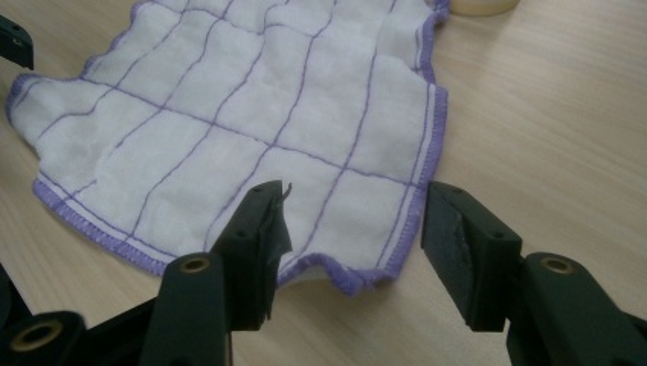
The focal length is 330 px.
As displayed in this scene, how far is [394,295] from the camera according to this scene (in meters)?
0.144

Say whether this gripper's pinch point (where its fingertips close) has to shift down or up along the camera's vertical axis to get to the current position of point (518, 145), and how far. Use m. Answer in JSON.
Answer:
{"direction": "up", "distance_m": 0.027}

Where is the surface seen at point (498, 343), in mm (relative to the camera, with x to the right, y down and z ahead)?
(69, 64, 130)

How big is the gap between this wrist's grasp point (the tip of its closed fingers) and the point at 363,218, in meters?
0.054

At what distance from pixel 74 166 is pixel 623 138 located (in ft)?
1.016

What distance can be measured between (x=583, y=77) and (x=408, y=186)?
0.435 feet

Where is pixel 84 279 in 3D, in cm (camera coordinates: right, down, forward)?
(-11.7, 4.8, 16.1)

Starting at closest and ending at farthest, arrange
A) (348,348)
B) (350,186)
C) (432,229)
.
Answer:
(432,229) → (348,348) → (350,186)

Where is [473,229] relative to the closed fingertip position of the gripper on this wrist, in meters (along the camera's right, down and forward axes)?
(0.025, 0.004, -0.038)

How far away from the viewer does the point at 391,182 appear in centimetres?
17.3

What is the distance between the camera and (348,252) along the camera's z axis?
15.6 centimetres

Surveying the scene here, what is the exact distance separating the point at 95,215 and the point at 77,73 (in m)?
0.134

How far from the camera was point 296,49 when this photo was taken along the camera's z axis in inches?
9.33

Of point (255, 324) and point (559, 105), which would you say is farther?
point (559, 105)

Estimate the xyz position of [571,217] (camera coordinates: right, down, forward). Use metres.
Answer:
(0.116, 0.016, 0.153)

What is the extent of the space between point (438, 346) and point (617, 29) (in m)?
0.235

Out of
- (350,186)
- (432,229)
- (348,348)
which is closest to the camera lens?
(432,229)

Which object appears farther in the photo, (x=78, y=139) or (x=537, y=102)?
(x=78, y=139)

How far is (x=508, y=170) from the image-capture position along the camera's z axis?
6.68 inches

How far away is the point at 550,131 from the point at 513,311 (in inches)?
5.87

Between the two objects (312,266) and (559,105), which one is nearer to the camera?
(312,266)

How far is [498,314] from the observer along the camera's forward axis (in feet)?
0.237

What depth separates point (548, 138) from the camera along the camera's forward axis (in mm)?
177

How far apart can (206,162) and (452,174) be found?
13.6 centimetres

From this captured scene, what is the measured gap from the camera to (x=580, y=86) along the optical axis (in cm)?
19.4

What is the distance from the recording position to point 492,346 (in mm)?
130

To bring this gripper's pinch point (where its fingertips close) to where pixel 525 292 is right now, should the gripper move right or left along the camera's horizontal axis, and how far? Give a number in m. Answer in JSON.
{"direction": "right", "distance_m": 0.030}
